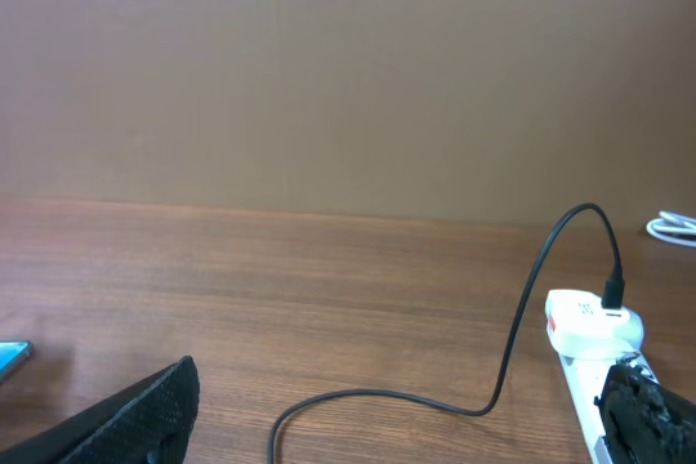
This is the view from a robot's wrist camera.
Q1. In the direction the gripper is pointing, how far off is the phone in cm? Roughly is fine. Number only.
A1. 20

Q2. To grab the phone, do I steer left or right?
A2. left

